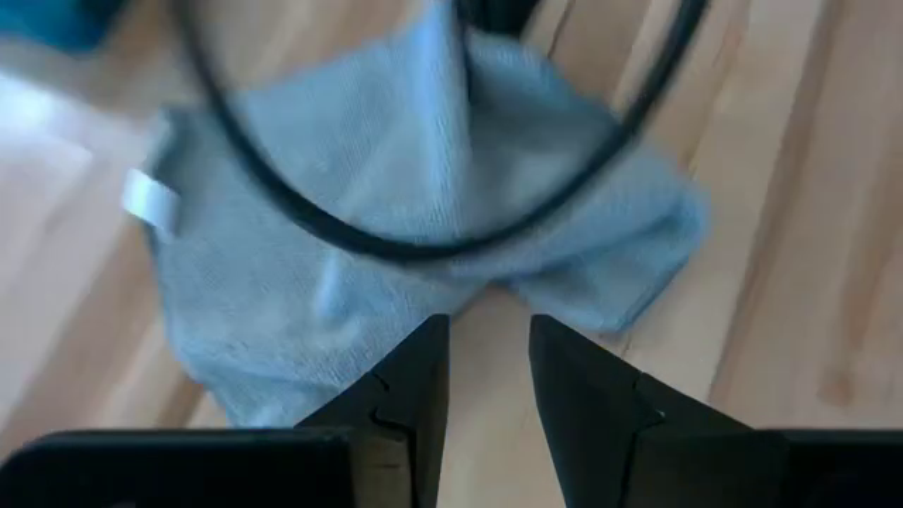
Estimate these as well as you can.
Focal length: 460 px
1. Edge to edge, how wide is the small white care label? (in cm)
2.1 cm
2. How far is the cloth located at (x=425, y=134) away from the small white care label located at (x=148, y=198)? (in cm)
15.2 cm
3. Give the depth of the cloth relative to the camera. (in cm)
23.0 cm
4. Along the viewing direction, how far away is the small white care label? (in cm)
24.2 cm
